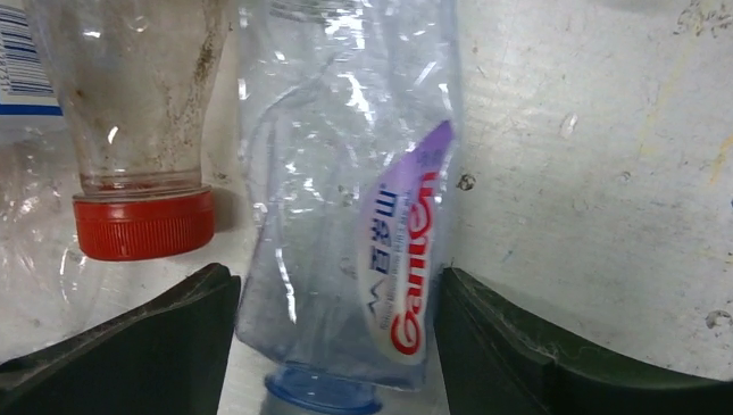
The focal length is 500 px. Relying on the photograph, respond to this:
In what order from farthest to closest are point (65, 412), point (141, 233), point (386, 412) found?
1. point (386, 412)
2. point (141, 233)
3. point (65, 412)

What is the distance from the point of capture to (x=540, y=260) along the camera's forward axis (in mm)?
147

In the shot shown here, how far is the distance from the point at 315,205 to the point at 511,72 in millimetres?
69

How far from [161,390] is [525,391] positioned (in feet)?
0.216

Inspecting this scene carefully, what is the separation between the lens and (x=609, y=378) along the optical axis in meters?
0.068

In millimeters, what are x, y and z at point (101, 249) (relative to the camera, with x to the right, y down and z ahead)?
(-74, 12, 135)

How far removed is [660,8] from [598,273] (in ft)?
0.244

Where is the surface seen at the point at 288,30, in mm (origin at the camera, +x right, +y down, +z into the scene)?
(-23, -53, 147)

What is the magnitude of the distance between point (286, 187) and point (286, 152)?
0.033 feet

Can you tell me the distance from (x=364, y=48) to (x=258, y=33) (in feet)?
0.107

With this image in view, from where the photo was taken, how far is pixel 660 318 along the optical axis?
141 millimetres

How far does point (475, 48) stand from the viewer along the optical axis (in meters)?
0.148

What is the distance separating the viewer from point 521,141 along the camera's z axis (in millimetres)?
146

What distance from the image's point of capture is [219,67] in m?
0.164

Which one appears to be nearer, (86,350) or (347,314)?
(86,350)

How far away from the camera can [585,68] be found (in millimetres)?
142

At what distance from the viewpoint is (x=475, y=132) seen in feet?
0.489

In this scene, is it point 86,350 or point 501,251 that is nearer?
point 86,350

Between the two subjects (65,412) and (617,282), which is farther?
(617,282)

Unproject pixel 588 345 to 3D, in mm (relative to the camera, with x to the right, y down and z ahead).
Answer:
(39, 24, 88)

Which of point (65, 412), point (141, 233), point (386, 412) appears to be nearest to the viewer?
point (65, 412)

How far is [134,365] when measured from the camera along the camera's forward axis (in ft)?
0.259

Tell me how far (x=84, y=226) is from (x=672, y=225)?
0.164 m
